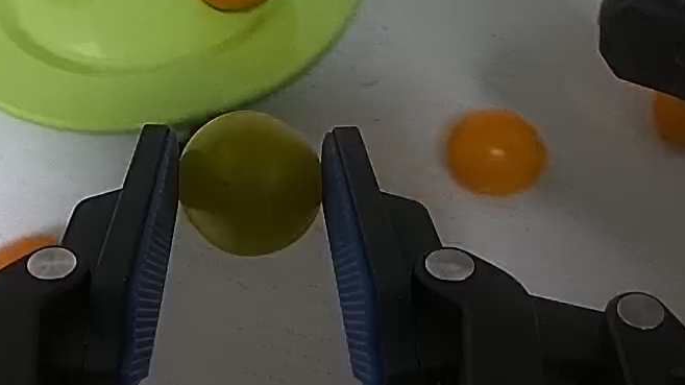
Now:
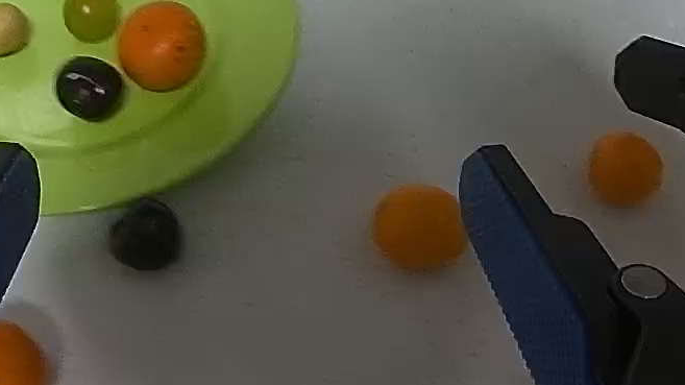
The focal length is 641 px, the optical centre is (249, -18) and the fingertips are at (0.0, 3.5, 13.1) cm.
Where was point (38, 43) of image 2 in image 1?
out of view
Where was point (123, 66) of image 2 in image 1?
out of view
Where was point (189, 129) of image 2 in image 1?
[255, 52]
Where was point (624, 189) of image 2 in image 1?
out of view
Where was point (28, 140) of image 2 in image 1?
[92, 59]
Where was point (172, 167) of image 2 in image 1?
[236, 89]
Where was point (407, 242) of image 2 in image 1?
[481, 168]
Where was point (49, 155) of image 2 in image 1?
[114, 74]
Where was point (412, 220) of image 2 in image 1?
[488, 146]
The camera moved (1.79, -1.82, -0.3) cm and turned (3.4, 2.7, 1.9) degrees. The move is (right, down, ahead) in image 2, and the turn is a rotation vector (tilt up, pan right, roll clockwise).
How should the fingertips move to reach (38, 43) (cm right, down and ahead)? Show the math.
Match in image 1: out of view, so can't triangulate
Estimated depth ~ 31.9 cm
Right of the camera ~ -10.9 cm
Down from the camera ~ 3.2 cm
Offset = (right, down, depth) - fingertips = (-10.9, 3.2, 31.9) - (0.0, 3.5, 13.1) = (-10.9, -0.3, 18.8) cm
If I closed now, would that point be between the fingertips? no
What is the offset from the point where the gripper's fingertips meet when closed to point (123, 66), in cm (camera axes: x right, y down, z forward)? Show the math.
Match in image 1: out of view, so can't triangulate
Estimated depth ~ 28.0 cm
Right of the camera = (x - centre x) * depth / focal length = (123 - 249) * 28.0 / 641 = -5.5 cm
Down from the camera = (y - centre y) * depth / focal length = (66 - (-18)) * 28.0 / 641 = 3.7 cm
Offset = (right, down, depth) - fingertips = (-5.5, 3.7, 28.0) - (0.0, 3.5, 13.1) = (-5.5, 0.2, 14.9) cm
If I closed now, would that point be between the fingertips? no
